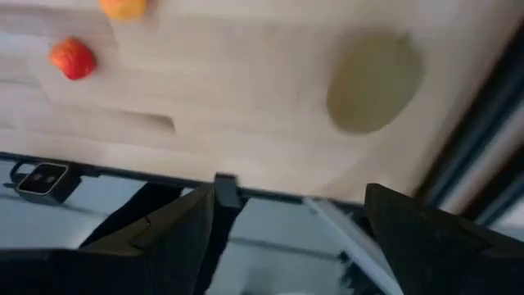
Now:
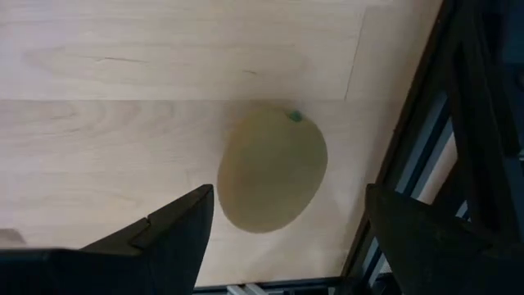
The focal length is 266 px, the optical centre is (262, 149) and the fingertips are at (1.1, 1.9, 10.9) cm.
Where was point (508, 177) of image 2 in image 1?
out of view
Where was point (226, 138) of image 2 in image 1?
[339, 61]
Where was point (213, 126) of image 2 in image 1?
[331, 50]
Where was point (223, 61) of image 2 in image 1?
out of view
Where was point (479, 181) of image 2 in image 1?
out of view
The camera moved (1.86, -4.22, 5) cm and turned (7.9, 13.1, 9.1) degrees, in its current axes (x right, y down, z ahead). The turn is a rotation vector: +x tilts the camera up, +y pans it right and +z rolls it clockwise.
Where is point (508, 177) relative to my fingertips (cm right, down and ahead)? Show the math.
Same point in image 1: out of view, so can't triangulate
Depth by eye ≈ 11.0 cm
Right of the camera = (x − centre x) × depth ÷ focal length = (508 − 262) × 11.0 ÷ 266 = 10.2 cm
Down from the camera = (y − centre y) × depth ÷ focal length = (177 − 149) × 11.0 ÷ 266 = 1.2 cm
Offset = (right, down, depth) − fingertips = (10.2, 1.2, 11.0) − (1.1, 1.9, 10.9) = (9.1, -0.7, 0.1) cm
If I closed now, would that point be between the fingertips? no
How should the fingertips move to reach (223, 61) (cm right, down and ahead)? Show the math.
Same point in image 1: out of view, so can't triangulate
Depth by eye ≈ 14.0 cm
Right of the camera = (x − centre x) × depth ÷ focal length = (223 − 262) × 14.0 ÷ 266 = -2.1 cm
Down from the camera = (y − centre y) × depth ÷ focal length = (61 − 149) × 14.0 ÷ 266 = -4.6 cm
Offset = (right, down, depth) − fingertips = (-2.1, -4.6, 14.0) − (1.1, 1.9, 10.9) = (-3.2, -6.5, 3.1) cm
If I closed now, would that point be between the fingertips? no
